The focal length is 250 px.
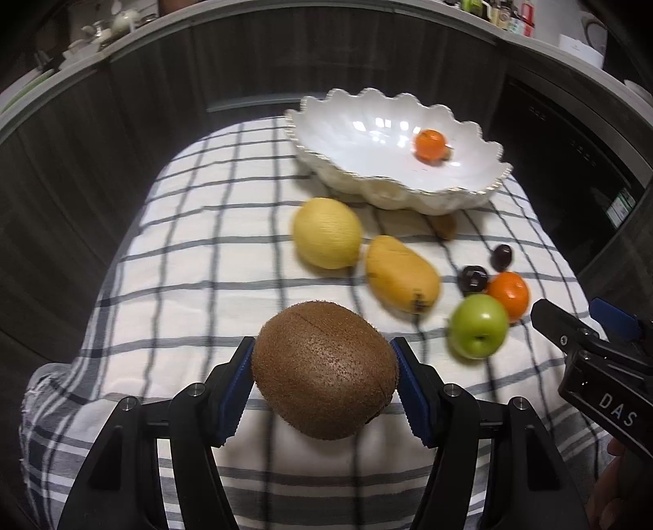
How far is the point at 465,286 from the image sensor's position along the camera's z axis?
198 millimetres

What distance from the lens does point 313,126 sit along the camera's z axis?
0.301 metres

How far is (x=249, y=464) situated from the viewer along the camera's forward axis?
0.128 metres

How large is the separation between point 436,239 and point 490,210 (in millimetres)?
121

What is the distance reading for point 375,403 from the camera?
0.081 meters

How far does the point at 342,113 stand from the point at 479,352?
368 millimetres

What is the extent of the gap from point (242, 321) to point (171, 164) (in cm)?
31.9

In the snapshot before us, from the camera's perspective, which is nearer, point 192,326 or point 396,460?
point 396,460

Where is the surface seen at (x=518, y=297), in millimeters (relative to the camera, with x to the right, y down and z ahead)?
(166, 17, 166)

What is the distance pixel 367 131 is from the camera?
347 mm

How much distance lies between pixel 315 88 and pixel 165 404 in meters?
0.850

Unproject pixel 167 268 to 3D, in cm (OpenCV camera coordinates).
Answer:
(-15.5, -0.9, 21.4)

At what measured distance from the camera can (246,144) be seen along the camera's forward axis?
347mm

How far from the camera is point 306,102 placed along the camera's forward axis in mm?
292

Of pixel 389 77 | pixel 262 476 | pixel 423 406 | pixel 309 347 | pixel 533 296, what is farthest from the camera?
pixel 389 77

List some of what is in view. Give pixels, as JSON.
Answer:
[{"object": "pale counter", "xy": [543, 44]}, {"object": "teapot", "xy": [122, 18]}]

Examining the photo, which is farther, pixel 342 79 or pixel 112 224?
pixel 112 224

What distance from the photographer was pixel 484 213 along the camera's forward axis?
0.886 ft
